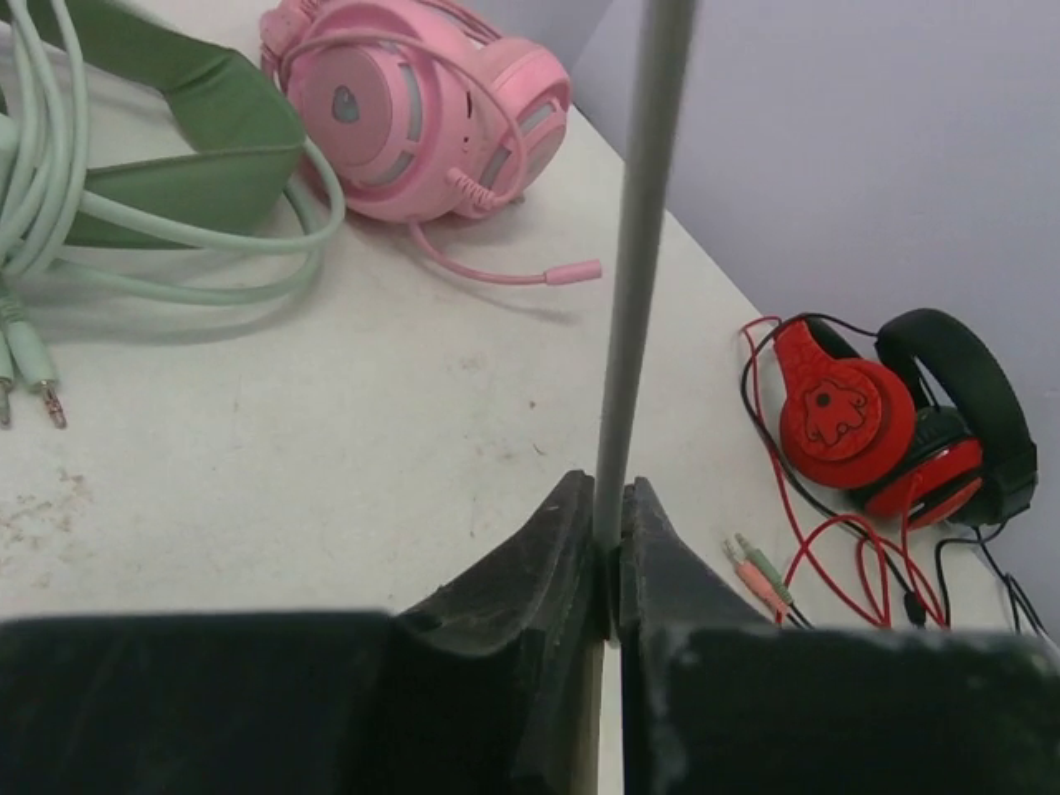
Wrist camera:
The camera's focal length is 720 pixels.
To get the headset @ (934, 462) to the pink headphones @ (431, 100), which way does it have to go in the frame: down or up? Answer: up
Seen in the photo, is the pink headphones @ (431, 100) positioned left or right of the headset @ (934, 462)? Answer: left
Is the headset @ (934, 462) over 200 mm wide? True or false? Answer: false
